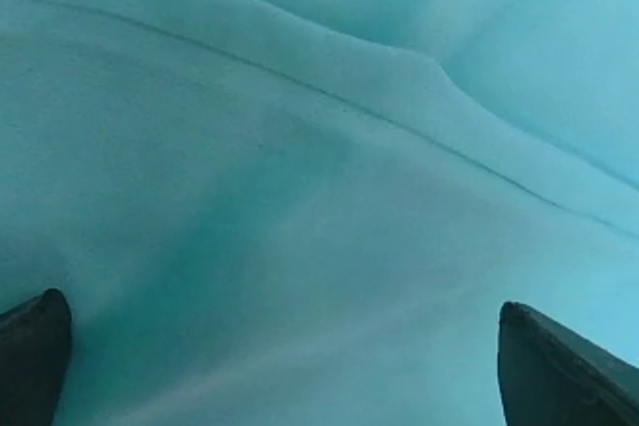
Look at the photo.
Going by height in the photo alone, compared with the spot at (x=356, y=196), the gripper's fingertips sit lower.
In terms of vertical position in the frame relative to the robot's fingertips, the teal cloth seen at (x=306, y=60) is further up.
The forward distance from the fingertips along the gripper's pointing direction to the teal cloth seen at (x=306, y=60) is 4 centimetres.
